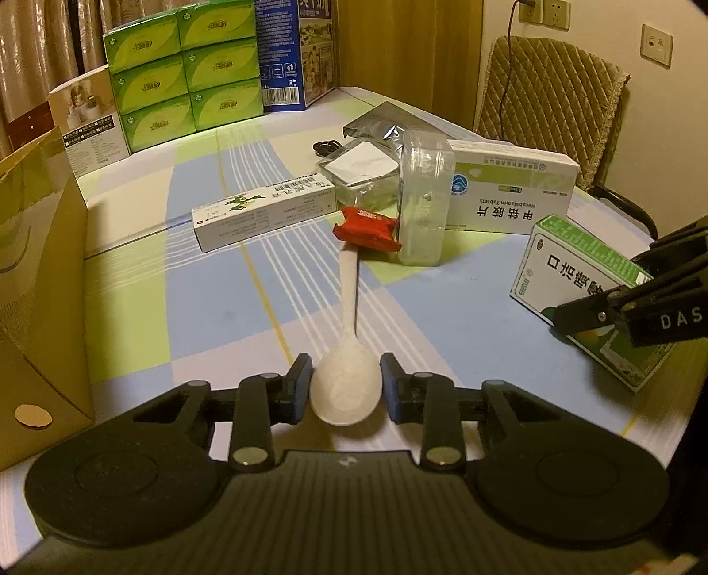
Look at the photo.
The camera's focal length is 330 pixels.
<question>camera to point (561,284) distance pls
(in cm)</question>
<answer>Looks like 16.9cm.</answer>
<question>In terms of depth, which comes first from the camera: point (399,243) or point (547,142)?</question>
<answer>Point (399,243) is in front.</answer>
<question>Which object lies further away from the lens, point (363,43) or point (274,145)?</question>
<answer>Point (363,43), it's more distant.</answer>
<question>whats closer to the camera point (532,25) or point (101,316)</question>
<answer>Point (101,316) is the nearer one.</answer>
